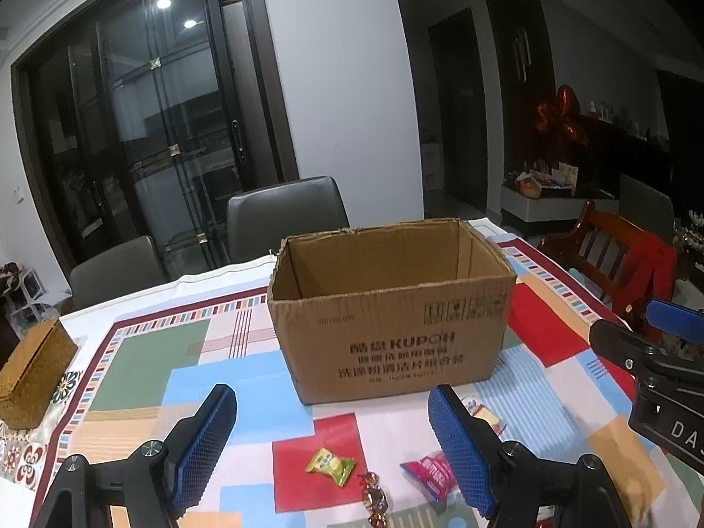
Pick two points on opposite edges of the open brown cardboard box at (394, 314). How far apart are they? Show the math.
True size ≈ 20.4 cm
Edge pixels: (385, 225), (403, 394)
Apparent size = √((403 − 385)² + (394 − 225)²) = 170 px
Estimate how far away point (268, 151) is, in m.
1.275
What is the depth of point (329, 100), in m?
1.091
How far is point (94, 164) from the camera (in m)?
1.140
